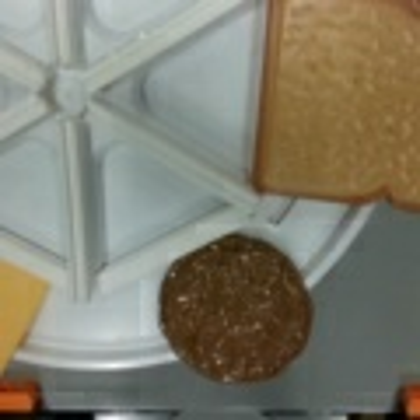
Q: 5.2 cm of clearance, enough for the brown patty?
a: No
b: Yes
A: a
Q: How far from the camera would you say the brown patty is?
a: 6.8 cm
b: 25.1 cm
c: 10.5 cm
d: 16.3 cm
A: b
